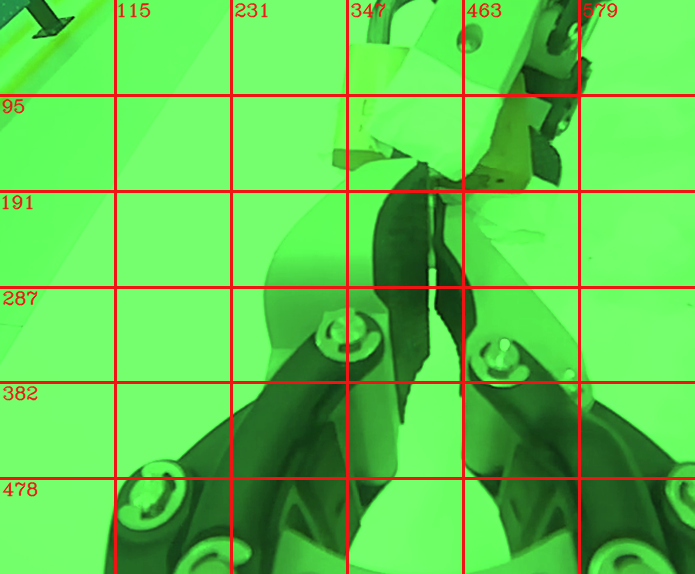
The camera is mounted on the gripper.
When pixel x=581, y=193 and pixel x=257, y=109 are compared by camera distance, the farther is pixel x=257, y=109.
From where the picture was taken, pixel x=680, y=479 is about 70 mm away.
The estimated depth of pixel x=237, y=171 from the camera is 471 mm.
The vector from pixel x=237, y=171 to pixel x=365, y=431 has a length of 411 mm.
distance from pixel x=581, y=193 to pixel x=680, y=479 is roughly 310 mm
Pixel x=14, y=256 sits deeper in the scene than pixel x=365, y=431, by 1512 mm.
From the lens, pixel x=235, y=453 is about 74 mm away.
